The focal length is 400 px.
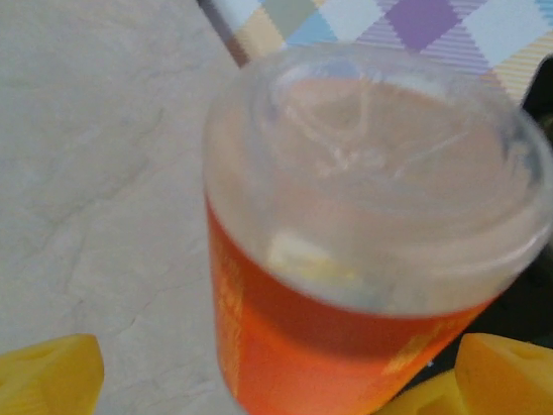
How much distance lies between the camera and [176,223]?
48.7cm

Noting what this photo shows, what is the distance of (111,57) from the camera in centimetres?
53.5

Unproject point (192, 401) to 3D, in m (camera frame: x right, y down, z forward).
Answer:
(-0.086, 0.197, 0.401)

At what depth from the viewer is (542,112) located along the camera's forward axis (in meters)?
0.115

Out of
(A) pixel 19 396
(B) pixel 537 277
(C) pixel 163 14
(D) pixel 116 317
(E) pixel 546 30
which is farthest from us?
(C) pixel 163 14

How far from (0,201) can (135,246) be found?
0.437ft

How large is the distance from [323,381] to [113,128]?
1.564 feet

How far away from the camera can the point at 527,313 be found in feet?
0.436

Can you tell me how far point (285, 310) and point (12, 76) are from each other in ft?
1.593

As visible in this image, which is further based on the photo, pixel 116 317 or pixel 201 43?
pixel 201 43

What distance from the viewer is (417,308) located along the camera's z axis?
59mm

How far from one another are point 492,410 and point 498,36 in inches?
26.24

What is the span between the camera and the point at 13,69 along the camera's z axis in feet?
1.401

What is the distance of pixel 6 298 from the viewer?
0.330 metres

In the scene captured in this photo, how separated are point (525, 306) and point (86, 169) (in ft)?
1.405

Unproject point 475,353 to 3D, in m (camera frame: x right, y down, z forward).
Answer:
(0.043, 0.032, 0.085)

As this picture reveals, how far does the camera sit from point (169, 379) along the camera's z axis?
39.5cm

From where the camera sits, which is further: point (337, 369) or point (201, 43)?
point (201, 43)

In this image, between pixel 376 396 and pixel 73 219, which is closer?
pixel 376 396

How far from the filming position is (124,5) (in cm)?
60.1

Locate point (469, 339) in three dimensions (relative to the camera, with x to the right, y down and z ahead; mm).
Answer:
(43, 30, 88)

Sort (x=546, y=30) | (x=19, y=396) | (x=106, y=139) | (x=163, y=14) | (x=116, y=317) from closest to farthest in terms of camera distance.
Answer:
(x=19, y=396)
(x=116, y=317)
(x=106, y=139)
(x=546, y=30)
(x=163, y=14)

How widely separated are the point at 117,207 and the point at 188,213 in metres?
0.093
